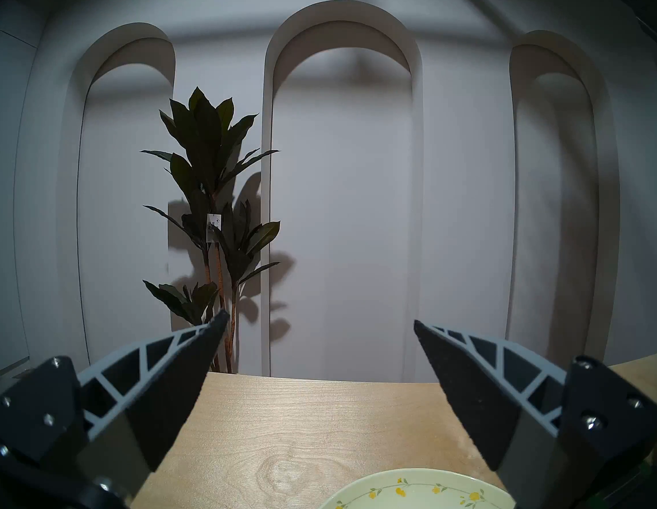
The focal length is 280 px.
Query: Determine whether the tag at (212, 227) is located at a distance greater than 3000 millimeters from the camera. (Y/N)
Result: N.
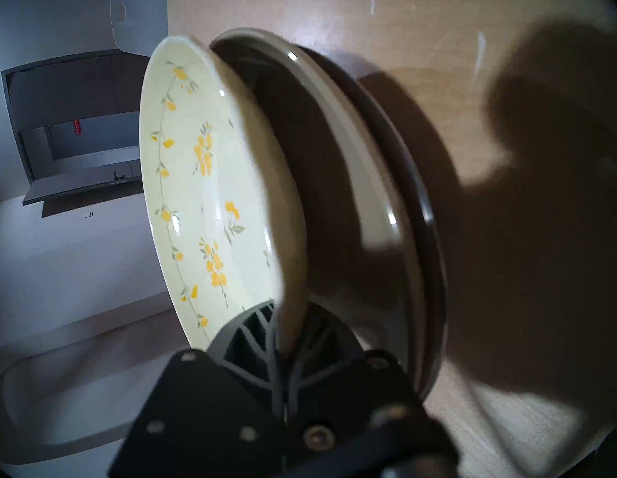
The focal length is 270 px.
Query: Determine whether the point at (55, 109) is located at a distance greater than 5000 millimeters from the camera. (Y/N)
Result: N.
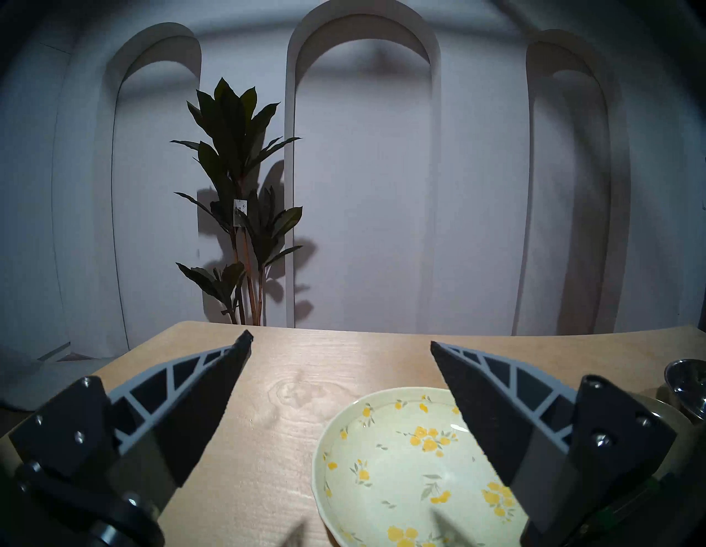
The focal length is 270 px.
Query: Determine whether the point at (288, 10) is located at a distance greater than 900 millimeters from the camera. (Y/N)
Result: Y.
